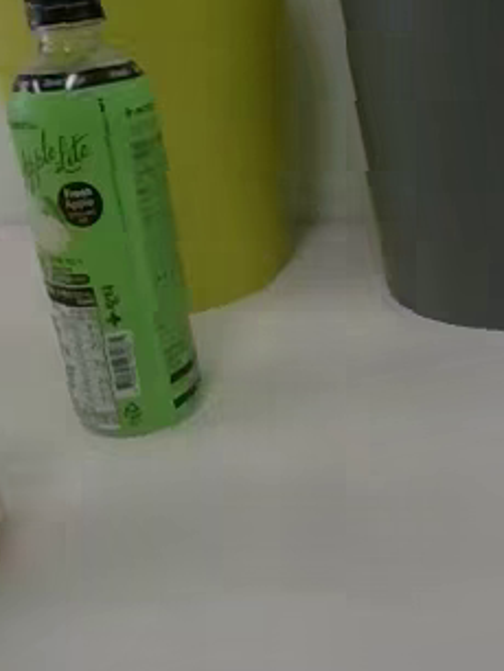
- nearest to cam (pixel x=29, y=615|pixel x=185, y=257): pixel x=29, y=615
- distance camera to pixel x=134, y=542: 340 millimeters
- pixel x=336, y=237 depth (from camera): 633 millimeters
- estimated depth of pixel x=299, y=365: 457 millimeters
- pixel x=66, y=174 z distance from camera: 355 millimeters
- pixel x=154, y=647 depth: 288 millimeters
